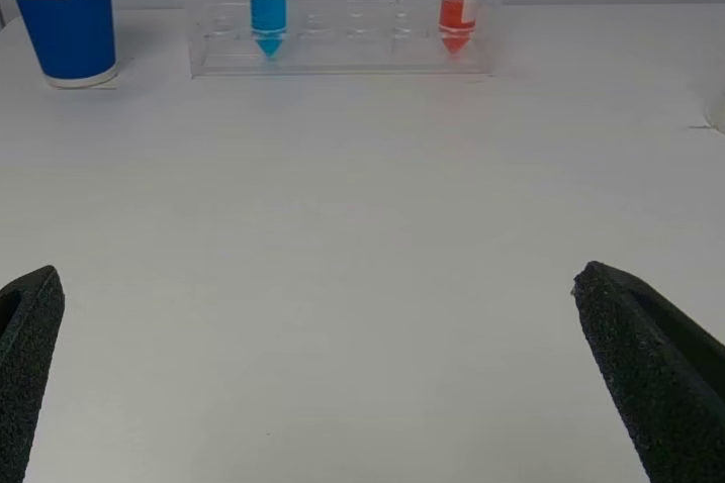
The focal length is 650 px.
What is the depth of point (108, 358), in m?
0.289
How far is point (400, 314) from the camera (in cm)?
30.5
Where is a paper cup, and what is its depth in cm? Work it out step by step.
Location: (73, 41)
Endpoints: (22, 18), (113, 12)
Size in pixels = √((113 - 22)² + (18 - 12)²) = 91 px
Physical size ≈ 6.5 cm
Depth = focal length · physical size / size in pixels = 650 · 6.5 / 91 = 46.4 cm
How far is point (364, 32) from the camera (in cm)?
53.9
